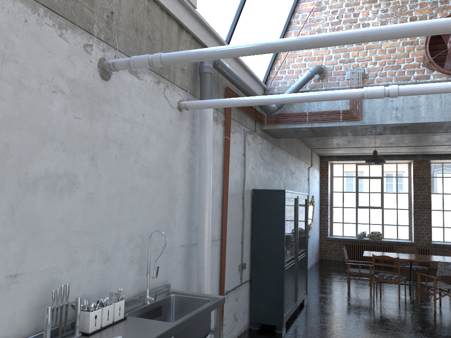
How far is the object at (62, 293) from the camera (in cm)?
248.1
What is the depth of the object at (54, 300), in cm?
241.1
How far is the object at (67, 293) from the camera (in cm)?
252.1
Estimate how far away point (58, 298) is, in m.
2.434
